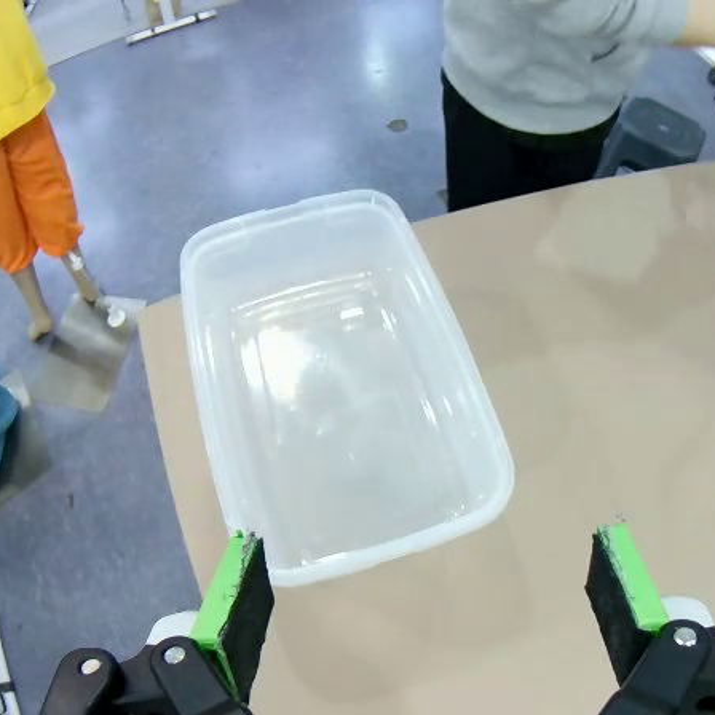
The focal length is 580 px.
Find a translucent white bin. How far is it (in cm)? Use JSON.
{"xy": [358, 450], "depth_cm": 52.7}
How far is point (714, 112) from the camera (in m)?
2.178
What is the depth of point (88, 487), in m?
1.364
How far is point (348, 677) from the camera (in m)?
0.441
